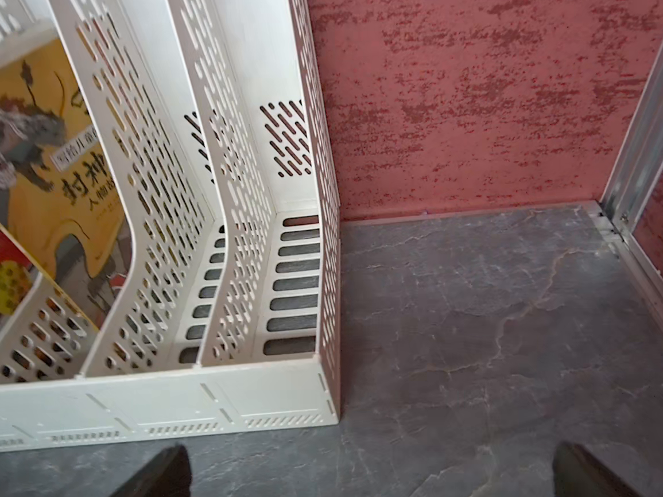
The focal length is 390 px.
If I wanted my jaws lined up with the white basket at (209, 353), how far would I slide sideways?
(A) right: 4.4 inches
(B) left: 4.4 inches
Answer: B
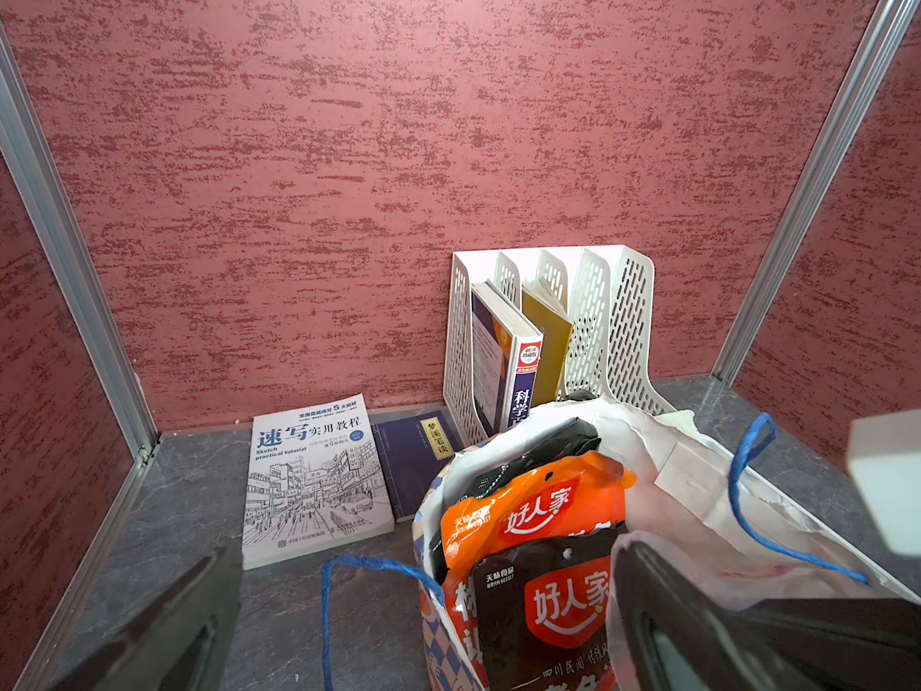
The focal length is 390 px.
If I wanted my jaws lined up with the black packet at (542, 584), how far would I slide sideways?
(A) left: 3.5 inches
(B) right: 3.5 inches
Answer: B
